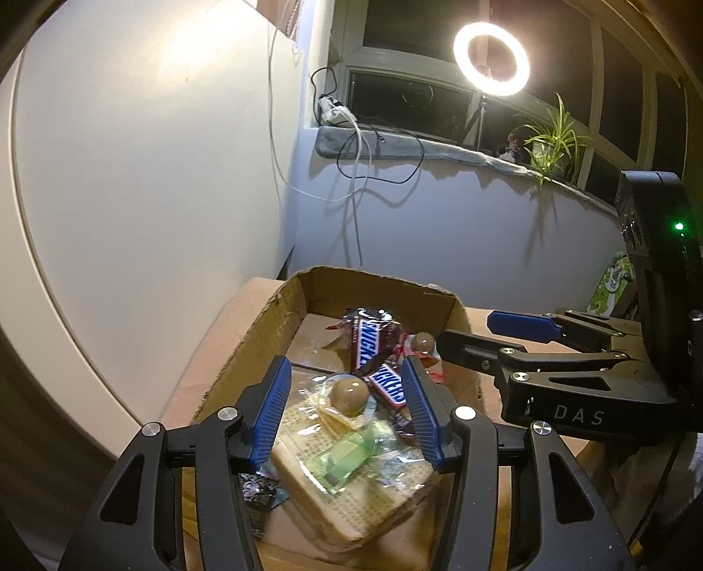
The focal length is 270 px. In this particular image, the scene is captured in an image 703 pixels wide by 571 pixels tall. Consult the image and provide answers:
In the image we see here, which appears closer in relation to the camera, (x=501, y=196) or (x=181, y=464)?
(x=181, y=464)

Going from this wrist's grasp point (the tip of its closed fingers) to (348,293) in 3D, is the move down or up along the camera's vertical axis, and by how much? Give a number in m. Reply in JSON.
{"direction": "up", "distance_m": 0.033}

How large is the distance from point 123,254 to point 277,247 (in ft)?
1.421

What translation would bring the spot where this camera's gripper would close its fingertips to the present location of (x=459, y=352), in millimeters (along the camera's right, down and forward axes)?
(61, -2, 4)

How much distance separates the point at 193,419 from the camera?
12.8 cm

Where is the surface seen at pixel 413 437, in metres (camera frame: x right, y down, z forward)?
(0.044, 0.096, 0.156)

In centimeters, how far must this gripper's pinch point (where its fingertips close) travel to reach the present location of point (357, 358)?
9.1

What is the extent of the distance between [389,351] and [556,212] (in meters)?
0.774

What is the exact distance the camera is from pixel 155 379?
0.188 meters

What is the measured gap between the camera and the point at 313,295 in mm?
298

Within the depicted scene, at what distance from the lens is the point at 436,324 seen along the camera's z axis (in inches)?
11.01

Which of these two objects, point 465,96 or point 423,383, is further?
point 465,96

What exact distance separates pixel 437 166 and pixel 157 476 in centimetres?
71.6

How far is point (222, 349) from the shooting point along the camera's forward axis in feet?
0.861

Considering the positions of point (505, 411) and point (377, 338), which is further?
point (377, 338)

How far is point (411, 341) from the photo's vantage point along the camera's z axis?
0.272 meters

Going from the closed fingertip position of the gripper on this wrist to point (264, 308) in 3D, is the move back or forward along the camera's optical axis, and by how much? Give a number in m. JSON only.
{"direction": "forward", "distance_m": 0.086}

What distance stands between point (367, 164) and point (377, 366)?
54.8 cm

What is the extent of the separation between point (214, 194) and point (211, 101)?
0.111 metres

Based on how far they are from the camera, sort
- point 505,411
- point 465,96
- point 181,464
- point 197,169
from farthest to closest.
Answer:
point 465,96
point 197,169
point 505,411
point 181,464

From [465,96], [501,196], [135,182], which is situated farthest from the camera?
[465,96]

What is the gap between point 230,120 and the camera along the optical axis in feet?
0.837

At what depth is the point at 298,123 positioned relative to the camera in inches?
21.55

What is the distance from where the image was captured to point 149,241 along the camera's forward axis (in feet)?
0.566

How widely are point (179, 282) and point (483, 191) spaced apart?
0.703 m

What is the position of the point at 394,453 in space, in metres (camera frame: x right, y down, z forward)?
(0.030, 0.101, 0.146)

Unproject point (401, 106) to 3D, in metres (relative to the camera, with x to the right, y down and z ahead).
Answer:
(0.276, -0.940, 1.118)
